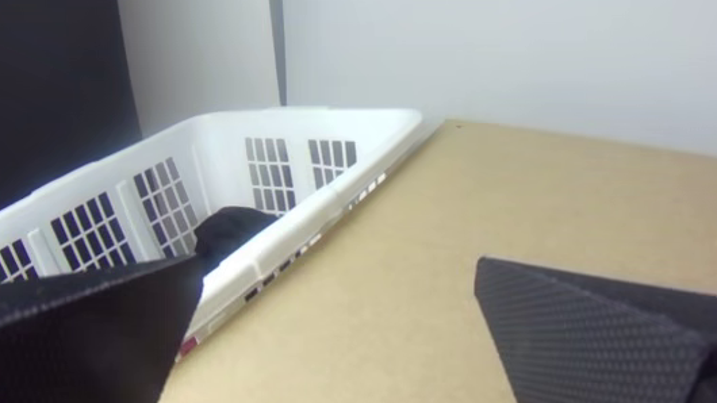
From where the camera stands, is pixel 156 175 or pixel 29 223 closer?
pixel 29 223

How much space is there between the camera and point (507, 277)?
0.10m

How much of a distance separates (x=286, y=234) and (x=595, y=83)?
1.647 feet

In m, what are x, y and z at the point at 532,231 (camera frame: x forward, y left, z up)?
(0.339, -0.132, -0.025)

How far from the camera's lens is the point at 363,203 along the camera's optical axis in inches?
15.49

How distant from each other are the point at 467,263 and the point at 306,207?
12.1 cm

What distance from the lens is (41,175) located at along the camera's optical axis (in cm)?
92.8

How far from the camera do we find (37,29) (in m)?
0.82

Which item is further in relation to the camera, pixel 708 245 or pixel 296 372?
pixel 708 245

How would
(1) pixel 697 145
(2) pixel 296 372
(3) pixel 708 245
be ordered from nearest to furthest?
(2) pixel 296 372 < (3) pixel 708 245 < (1) pixel 697 145

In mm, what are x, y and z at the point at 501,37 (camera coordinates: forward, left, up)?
(620, -208, 232)

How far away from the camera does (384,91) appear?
75.3 cm

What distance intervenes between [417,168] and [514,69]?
298 mm

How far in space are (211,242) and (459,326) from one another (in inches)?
19.58

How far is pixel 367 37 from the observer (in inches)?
28.56

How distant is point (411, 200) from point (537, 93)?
14.12 inches

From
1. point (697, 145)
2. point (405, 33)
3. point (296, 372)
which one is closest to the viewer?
point (296, 372)

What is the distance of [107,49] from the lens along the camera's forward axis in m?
1.01

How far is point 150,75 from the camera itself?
1.03 metres

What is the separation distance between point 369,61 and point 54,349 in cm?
73.5

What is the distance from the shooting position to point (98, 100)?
40.33 inches

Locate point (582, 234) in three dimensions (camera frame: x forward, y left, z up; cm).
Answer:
(32.7, -17.0, -2.8)

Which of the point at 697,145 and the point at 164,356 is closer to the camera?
the point at 164,356
